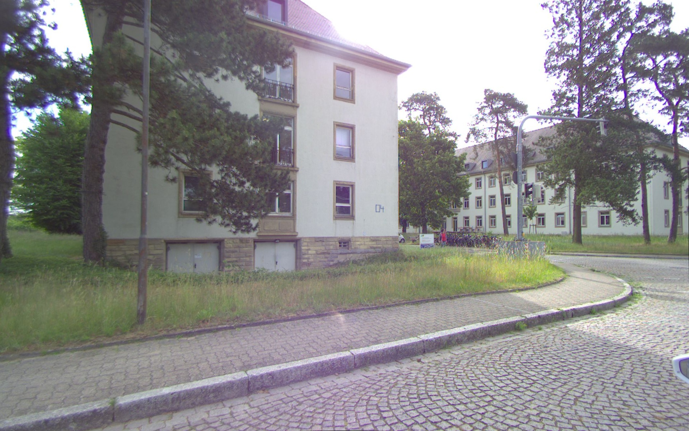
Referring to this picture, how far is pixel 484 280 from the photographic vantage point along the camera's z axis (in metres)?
8.86

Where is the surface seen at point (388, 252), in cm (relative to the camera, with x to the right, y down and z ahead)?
(245, 196, 2112)

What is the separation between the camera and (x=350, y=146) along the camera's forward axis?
72.0ft

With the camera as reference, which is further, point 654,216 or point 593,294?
point 654,216

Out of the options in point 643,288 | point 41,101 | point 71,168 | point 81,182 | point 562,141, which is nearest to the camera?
point 41,101

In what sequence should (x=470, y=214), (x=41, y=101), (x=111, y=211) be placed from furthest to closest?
(x=470, y=214)
(x=111, y=211)
(x=41, y=101)

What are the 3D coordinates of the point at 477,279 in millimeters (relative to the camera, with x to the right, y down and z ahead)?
(3257, 1478, 8845)

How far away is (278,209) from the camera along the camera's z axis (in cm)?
1959

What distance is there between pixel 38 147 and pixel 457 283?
165 ft

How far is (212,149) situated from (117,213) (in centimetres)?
1023

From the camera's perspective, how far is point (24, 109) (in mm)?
6987

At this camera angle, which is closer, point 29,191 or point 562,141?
point 562,141

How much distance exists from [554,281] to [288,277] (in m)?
7.39

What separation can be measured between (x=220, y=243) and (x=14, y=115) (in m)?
11.0

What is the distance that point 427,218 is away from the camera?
1454 inches

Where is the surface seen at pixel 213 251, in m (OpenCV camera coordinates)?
(-6.80, 1.64, 17.98)

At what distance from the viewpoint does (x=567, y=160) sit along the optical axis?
25.6 meters

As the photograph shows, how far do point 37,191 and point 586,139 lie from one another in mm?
53152

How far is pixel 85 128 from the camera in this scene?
11.8 meters

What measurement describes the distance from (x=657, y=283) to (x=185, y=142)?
44.0ft

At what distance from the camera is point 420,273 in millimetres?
8722

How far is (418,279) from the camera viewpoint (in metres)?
8.08

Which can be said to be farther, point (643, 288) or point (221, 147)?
point (643, 288)
